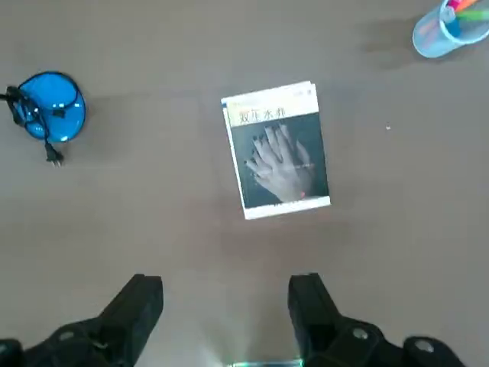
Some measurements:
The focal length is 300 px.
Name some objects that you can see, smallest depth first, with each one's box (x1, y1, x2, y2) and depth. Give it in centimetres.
1. light blue pen cup: [413, 0, 489, 58]; 51.7 cm
2. book: [222, 82, 330, 219]; 55.4 cm
3. black power cord: [0, 72, 80, 167]; 58.5 cm
4. blue round plate: [16, 72, 86, 143]; 58.8 cm

